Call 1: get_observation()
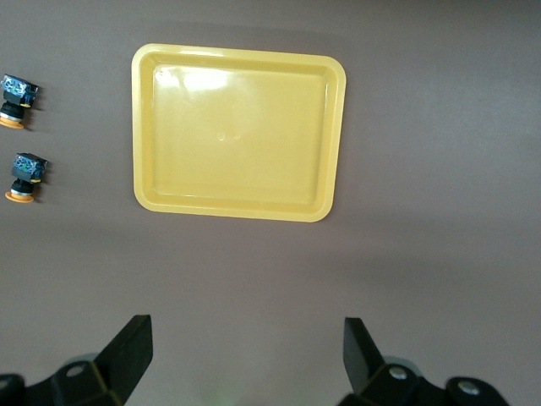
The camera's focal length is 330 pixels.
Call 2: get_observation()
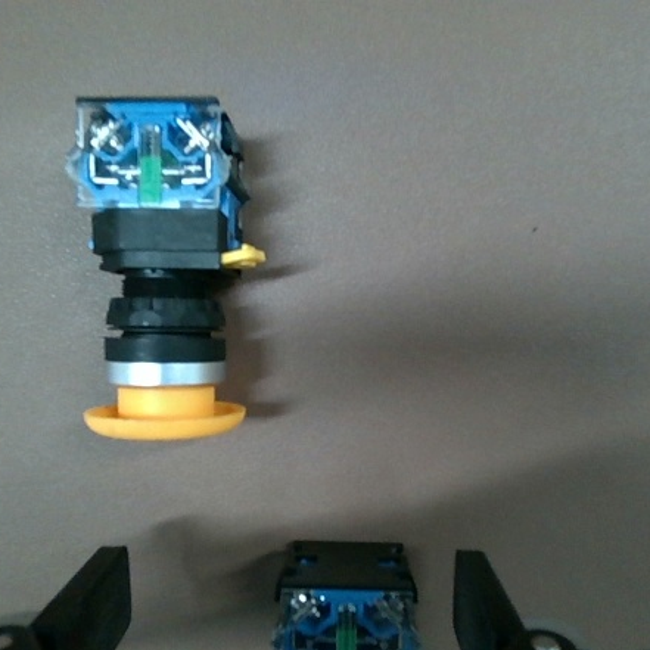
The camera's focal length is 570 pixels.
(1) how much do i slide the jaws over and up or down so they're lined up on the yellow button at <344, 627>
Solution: 0.013 m right, 0.004 m down
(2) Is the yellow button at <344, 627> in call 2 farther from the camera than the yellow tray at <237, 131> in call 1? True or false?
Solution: false
